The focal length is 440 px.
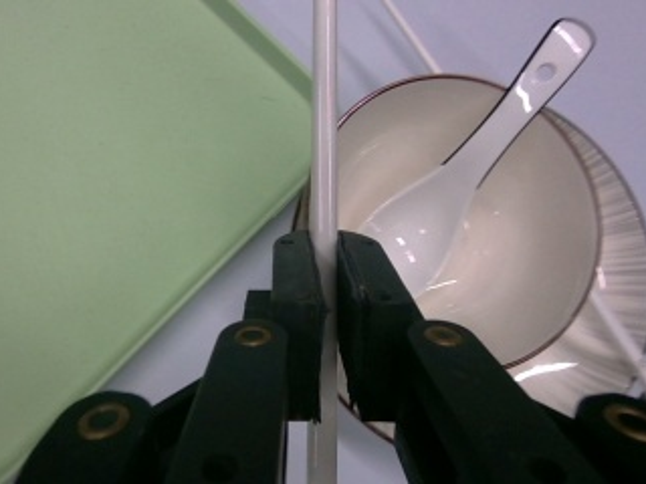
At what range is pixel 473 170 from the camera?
0.187 m

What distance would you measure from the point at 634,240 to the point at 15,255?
0.309m

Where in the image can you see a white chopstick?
[324,122]

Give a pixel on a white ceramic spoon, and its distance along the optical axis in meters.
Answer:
[473, 170], 0.187 meters

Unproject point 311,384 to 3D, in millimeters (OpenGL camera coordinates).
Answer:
(-2, -25, -78)

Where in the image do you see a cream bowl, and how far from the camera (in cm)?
(548, 265), 19.0 cm

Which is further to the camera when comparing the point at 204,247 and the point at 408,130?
the point at 204,247

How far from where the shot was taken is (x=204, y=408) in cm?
5.5

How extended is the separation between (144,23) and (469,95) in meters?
0.173

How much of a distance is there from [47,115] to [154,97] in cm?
5.5

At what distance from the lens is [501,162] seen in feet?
0.653

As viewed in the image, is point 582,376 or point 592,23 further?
point 592,23

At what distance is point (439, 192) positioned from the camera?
0.195m

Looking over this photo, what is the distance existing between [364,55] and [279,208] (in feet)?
0.346

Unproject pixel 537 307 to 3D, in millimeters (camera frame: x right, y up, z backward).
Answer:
(85, -26, -183)

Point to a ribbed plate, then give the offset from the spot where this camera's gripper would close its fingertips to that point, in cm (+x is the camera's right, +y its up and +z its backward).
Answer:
[632,273], offset (15.7, -0.9, -12.3)

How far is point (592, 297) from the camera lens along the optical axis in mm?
236

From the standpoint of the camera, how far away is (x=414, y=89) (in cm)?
17.5

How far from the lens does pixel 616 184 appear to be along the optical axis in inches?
9.25

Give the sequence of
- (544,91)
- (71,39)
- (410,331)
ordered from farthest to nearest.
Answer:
(71,39) > (544,91) > (410,331)

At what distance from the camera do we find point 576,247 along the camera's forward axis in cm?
18.2
